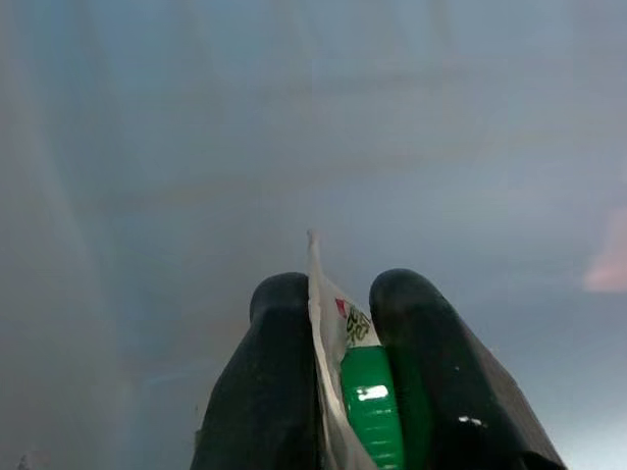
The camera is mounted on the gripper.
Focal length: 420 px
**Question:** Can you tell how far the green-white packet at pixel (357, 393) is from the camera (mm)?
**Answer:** Depth: 68 mm.

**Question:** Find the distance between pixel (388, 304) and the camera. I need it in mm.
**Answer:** The camera is 80 mm from pixel (388, 304).

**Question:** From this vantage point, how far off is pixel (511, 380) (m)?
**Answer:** 0.066 m.

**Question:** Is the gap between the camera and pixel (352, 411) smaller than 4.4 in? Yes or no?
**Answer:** Yes

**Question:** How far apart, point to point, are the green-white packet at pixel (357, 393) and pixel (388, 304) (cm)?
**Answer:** About 1.9 cm.

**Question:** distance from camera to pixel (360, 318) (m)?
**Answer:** The depth is 0.086 m.

